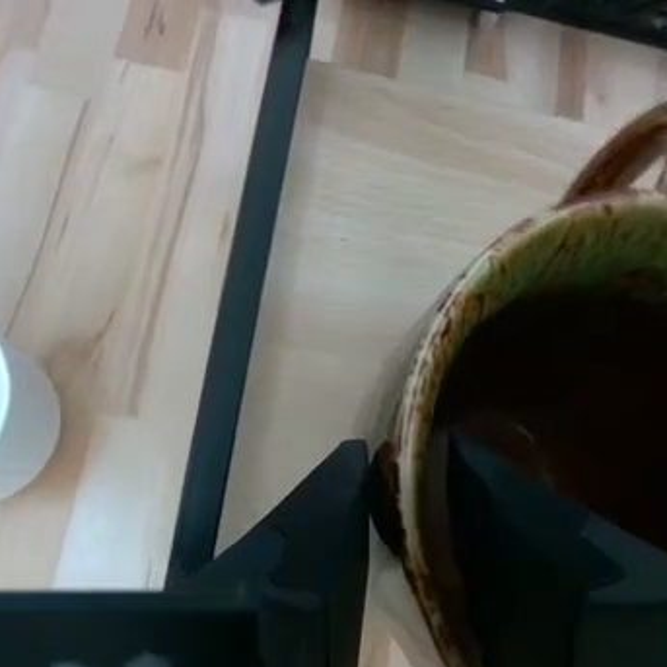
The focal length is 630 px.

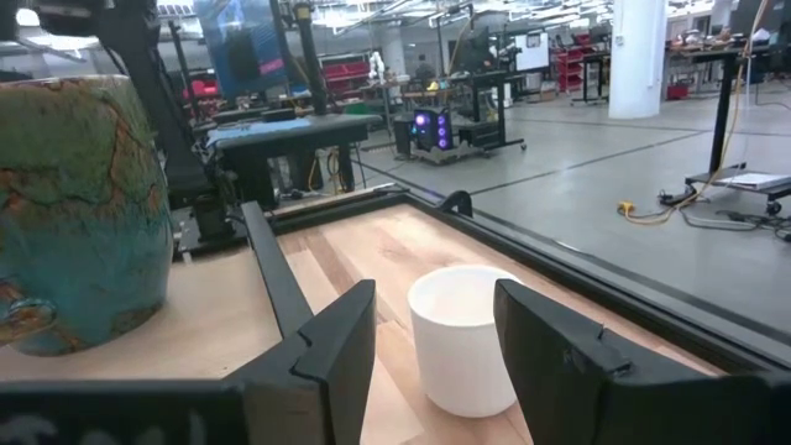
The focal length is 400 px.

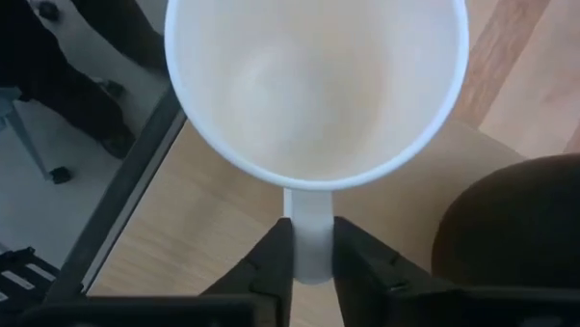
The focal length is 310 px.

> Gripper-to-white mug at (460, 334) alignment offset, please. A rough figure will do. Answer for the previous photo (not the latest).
3 cm to the right; 11 cm down.
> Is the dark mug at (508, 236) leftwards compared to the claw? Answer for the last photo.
No.
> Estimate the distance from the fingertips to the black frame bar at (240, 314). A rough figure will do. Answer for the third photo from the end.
9 cm.
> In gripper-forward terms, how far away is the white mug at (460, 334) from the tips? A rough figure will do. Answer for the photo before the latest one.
13 cm.
